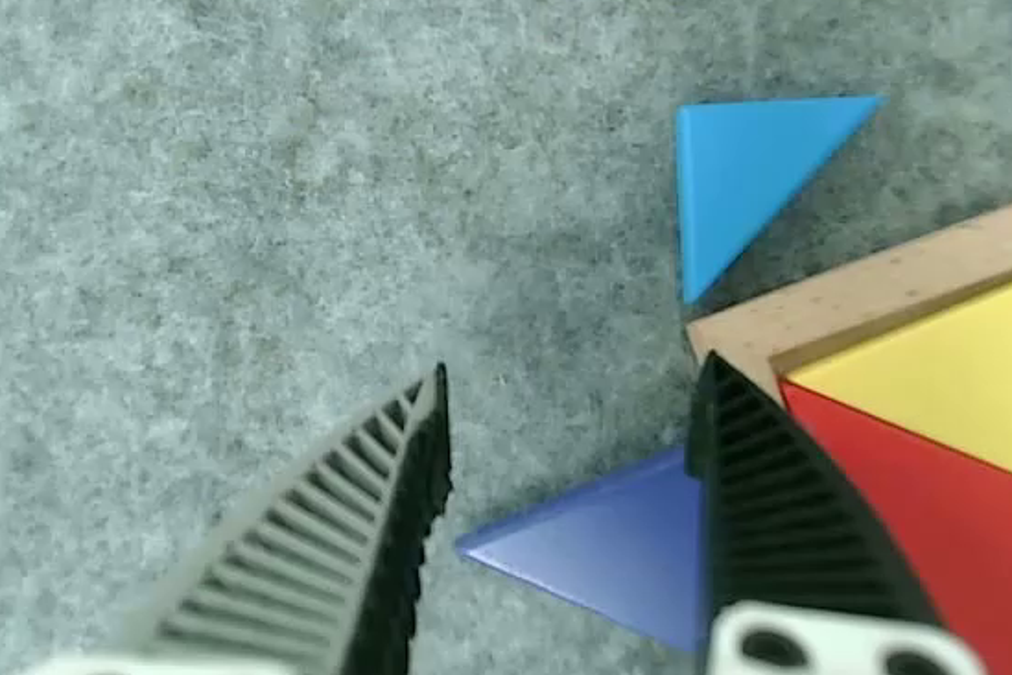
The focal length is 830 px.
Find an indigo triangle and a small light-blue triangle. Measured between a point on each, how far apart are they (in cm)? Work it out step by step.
Indigo triangle: at (601, 550), depth ≈ 14.5 cm
Small light-blue triangle: at (747, 168), depth ≈ 14.3 cm
Offset in the image plane ≈ 7.1 cm
Depth offset = 14.5 − 14.3 = 0.2 cm
Total distance = √(offset in the image plane² + depth offset²) = √(7.1² + 0.2²) = 7.1 cm
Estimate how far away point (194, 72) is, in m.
0.167
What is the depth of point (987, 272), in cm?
13.7
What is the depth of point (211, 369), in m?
0.163
